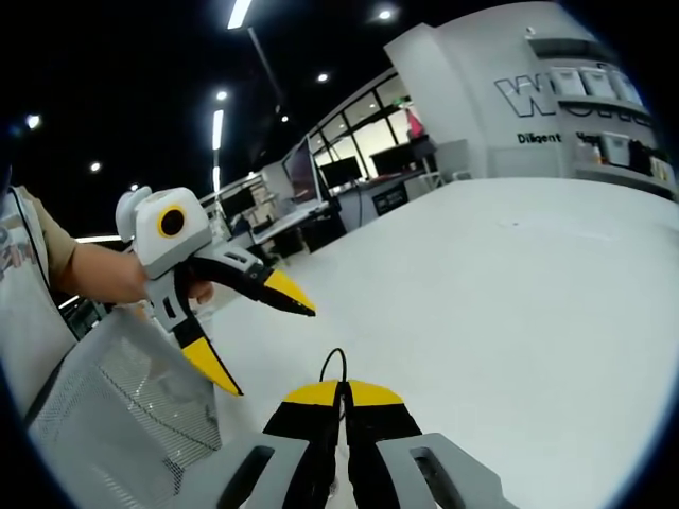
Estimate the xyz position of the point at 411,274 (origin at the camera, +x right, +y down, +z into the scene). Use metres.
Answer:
(0.111, 0.010, 0.351)

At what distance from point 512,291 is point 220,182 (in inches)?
205.98

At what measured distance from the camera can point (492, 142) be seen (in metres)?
1.514

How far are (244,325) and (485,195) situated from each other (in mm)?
770

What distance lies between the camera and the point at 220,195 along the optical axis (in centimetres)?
414.1

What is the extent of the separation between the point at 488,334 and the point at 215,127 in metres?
3.465

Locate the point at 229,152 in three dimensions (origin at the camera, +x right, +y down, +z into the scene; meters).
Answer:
(-2.078, -2.136, 3.353)

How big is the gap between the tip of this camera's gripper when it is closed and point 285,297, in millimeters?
78

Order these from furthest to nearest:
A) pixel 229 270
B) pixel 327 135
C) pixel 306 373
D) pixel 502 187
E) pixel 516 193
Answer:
pixel 327 135 → pixel 502 187 → pixel 516 193 → pixel 306 373 → pixel 229 270

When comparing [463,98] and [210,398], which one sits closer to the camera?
[210,398]

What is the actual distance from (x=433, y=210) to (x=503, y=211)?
9.00 inches

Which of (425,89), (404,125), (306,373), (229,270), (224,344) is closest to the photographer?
(229,270)

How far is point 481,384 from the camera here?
5.66 inches

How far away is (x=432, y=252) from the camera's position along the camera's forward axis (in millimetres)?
388

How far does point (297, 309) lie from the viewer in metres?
0.175

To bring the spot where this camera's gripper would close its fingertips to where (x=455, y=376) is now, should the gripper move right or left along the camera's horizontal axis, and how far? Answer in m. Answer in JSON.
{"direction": "right", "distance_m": 0.096}

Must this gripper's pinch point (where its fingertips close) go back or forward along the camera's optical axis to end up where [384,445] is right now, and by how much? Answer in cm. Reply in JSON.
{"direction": "back", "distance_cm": 7.6}

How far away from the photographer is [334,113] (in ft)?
11.369

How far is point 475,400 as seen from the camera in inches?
5.26

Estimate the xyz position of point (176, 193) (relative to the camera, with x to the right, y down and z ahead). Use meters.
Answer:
(-0.137, -0.061, 0.140)

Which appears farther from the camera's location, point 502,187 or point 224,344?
point 502,187

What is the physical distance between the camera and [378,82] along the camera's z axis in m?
2.532

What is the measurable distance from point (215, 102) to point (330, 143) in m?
2.577

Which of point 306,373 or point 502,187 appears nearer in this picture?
point 306,373

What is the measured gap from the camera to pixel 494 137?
4.830 ft

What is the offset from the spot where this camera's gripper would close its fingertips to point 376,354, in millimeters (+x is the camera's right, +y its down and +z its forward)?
(32, 32, 103)

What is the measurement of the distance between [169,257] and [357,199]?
6.887 ft
